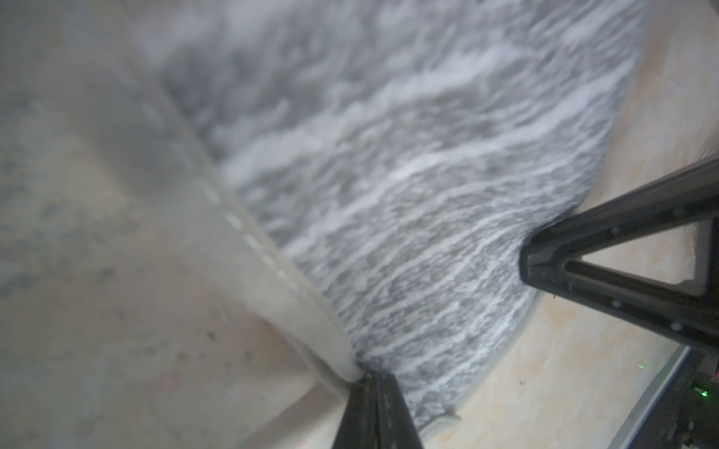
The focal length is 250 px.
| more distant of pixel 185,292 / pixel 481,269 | Pixel 481,269 |
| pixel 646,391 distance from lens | 22.3 cm |
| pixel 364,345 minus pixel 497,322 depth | -2.2 cm |
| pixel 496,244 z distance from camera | 9.1 cm |
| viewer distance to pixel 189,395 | 7.1 cm |
